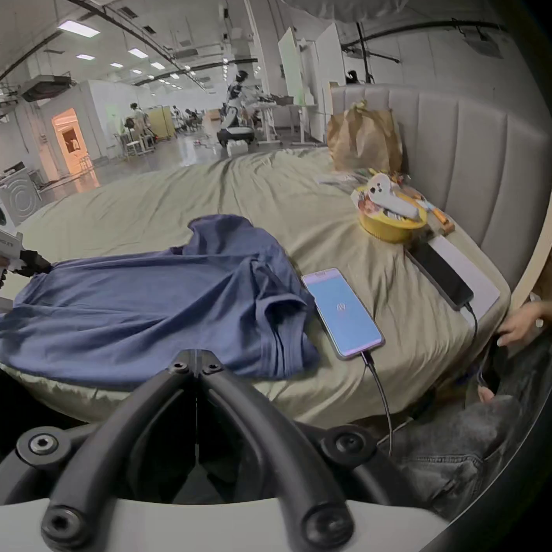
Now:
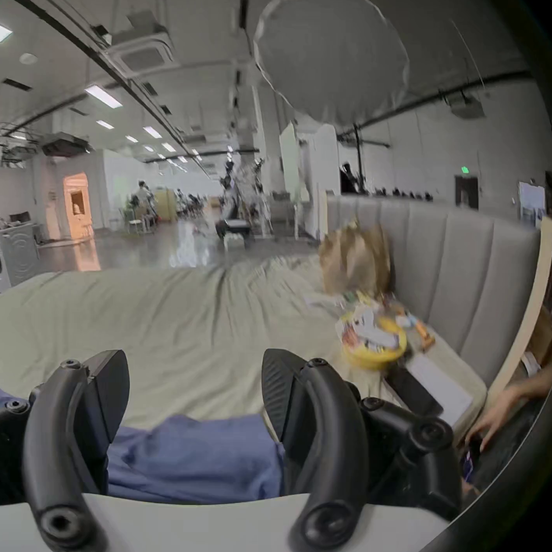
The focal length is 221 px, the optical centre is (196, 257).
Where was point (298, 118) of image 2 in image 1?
[296, 24]
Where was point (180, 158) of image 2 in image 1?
[171, 75]
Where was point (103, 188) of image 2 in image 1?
[94, 119]
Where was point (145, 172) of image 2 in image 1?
[136, 95]
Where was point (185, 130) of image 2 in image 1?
[174, 47]
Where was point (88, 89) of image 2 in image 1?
[61, 26]
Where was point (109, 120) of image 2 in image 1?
[89, 52]
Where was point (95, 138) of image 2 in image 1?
[77, 72]
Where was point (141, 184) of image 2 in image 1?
[133, 106]
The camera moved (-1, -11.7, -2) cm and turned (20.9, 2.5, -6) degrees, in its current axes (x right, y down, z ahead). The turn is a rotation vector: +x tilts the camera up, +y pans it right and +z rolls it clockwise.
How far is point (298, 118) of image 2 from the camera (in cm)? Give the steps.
Match in image 1: (296, 24)
Lens distortion: too large to triangulate
Depth ≈ 515.6 cm
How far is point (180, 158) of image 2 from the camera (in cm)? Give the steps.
Match in image 1: (171, 75)
Lens distortion: too large to triangulate
Depth ≈ 718.7 cm
